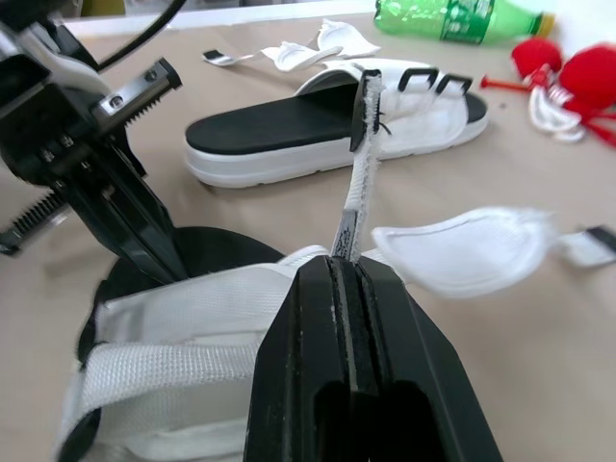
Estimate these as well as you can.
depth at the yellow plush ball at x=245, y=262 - No yellow plush ball visible.
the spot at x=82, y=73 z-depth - 17.0 cm.
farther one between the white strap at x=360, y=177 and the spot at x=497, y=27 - The spot at x=497, y=27.
